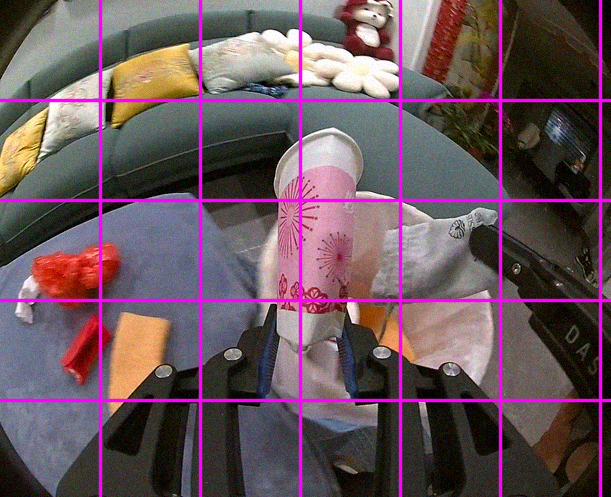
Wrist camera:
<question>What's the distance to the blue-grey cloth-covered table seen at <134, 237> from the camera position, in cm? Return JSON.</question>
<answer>{"answer_cm": 29.0}</answer>
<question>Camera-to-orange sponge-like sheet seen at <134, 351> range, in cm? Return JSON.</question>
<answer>{"answer_cm": 18.1}</answer>
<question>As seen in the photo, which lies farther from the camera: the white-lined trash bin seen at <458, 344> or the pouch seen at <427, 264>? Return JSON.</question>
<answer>{"answer": "white-lined trash bin"}</answer>
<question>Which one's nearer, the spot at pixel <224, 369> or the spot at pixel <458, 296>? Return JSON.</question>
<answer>{"answer": "spot at pixel <224, 369>"}</answer>
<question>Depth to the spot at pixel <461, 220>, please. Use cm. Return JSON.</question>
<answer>{"answer_cm": 12.0}</answer>
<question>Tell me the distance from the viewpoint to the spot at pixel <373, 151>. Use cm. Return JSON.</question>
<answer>{"answer_cm": 62.4}</answer>
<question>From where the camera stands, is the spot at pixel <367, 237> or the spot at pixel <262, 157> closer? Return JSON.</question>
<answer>{"answer": "spot at pixel <367, 237>"}</answer>
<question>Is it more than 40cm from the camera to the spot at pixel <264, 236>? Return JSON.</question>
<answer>{"answer": true}</answer>
